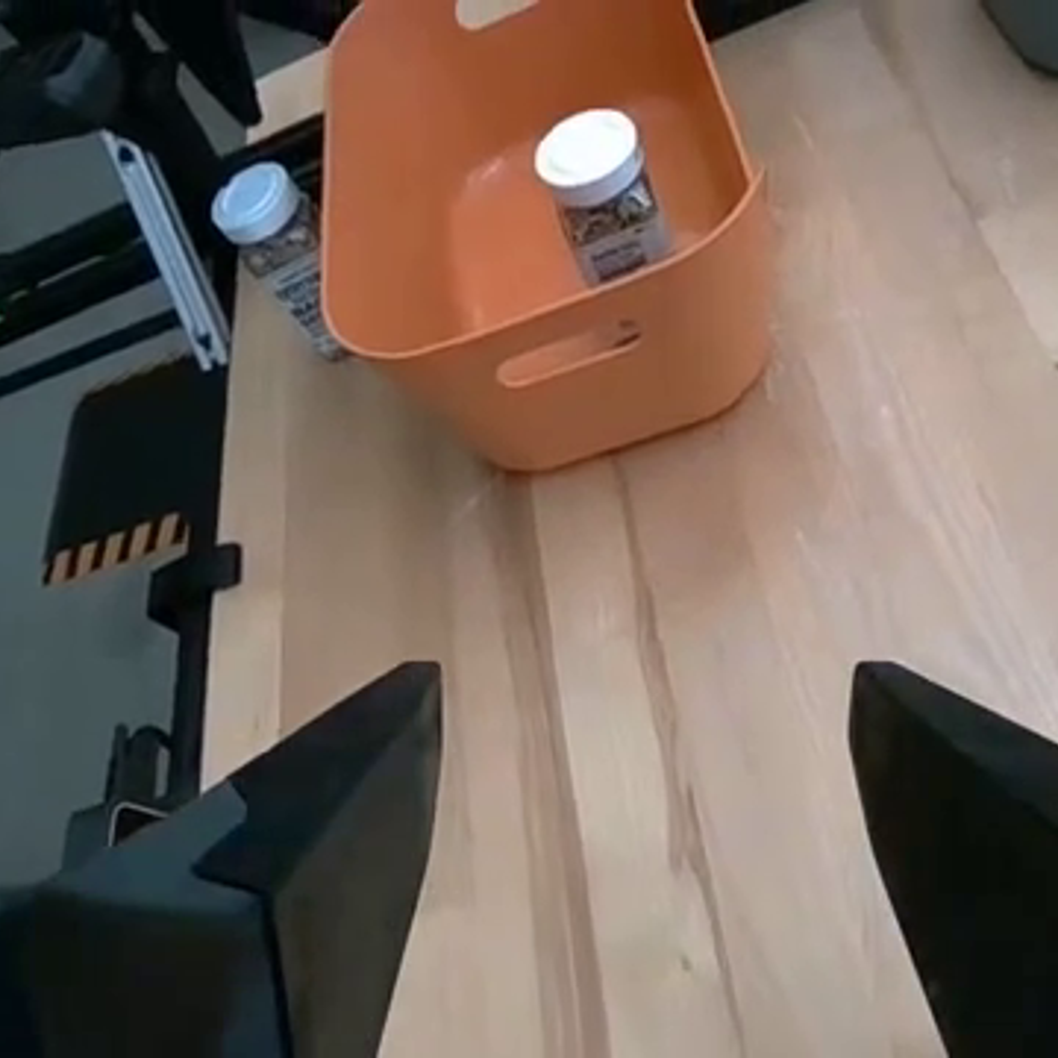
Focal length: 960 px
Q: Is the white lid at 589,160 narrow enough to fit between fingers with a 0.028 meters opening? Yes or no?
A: No
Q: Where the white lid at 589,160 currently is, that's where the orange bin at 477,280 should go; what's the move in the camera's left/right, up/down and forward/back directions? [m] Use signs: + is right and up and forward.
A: +0.058, +0.011, -0.147
